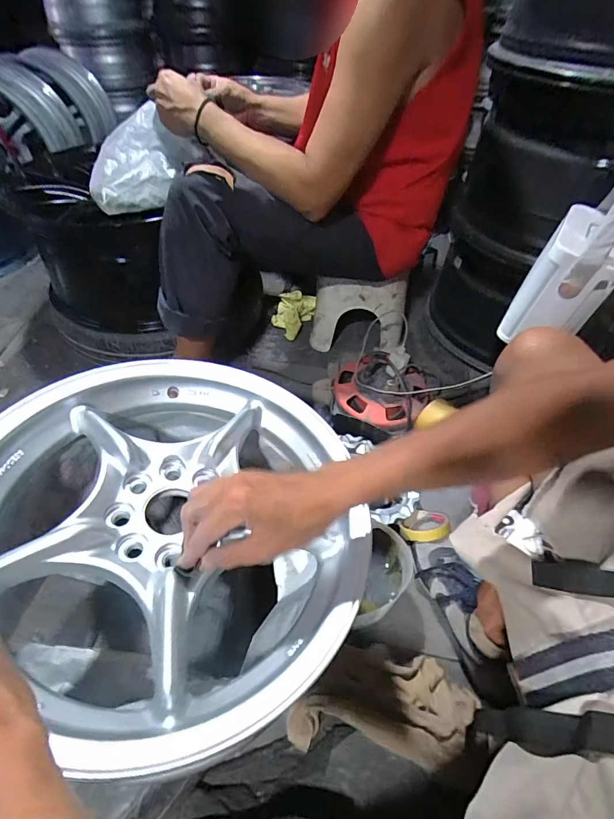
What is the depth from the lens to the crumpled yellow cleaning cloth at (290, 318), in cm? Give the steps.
Edge pixels: (306, 295), (288, 340)
Physical span across the line of sight ≈ 14.0 cm
Apparent span = √((306 - 288)² + (340 - 295)²) = 48 px
Focal length ≈ 400 px
Depth = focal length · physical span / apparent span = 400 · 14.0 / 48 = 116.7 cm
